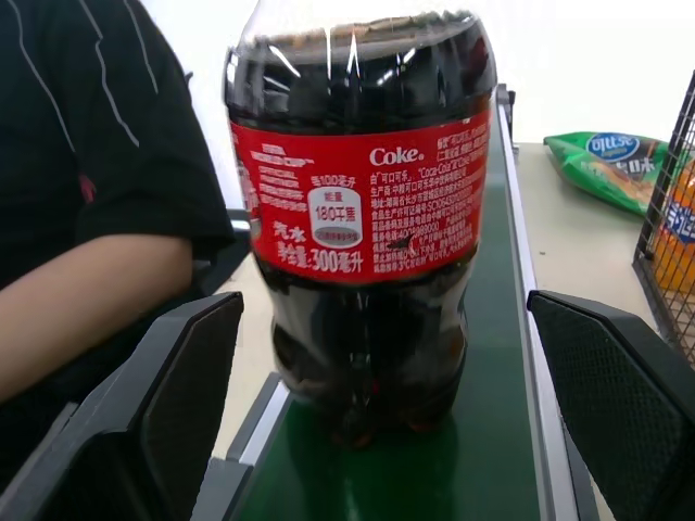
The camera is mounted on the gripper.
> Which one is less deep in the scene, point 635,243 or point 643,439?
Point 643,439 is closer to the camera.
> camera to point 679,221 longer than camera to point 602,314?
Yes
> What is the distance between the camera and point 403,189 (inches)?
3.6 in or so.
> Of point 515,406 and point 378,145, is the latter farther from the camera?
No
